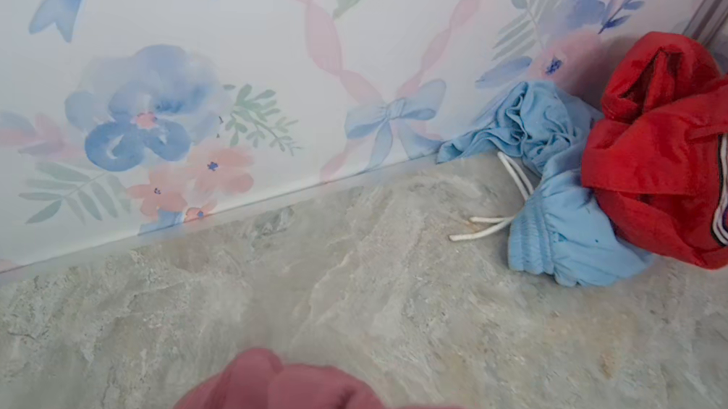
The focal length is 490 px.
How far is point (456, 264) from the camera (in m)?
0.554
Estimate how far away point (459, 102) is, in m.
0.659
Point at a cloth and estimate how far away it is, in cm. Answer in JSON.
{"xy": [566, 242], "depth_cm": 52.0}
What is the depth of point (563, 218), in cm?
52.8
